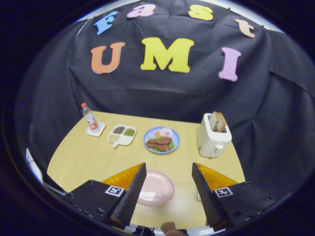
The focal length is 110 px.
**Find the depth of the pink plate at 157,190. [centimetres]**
33cm

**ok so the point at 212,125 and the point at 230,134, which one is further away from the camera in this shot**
The point at 212,125

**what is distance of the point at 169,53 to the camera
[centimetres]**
55cm

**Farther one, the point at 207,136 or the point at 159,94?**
The point at 159,94

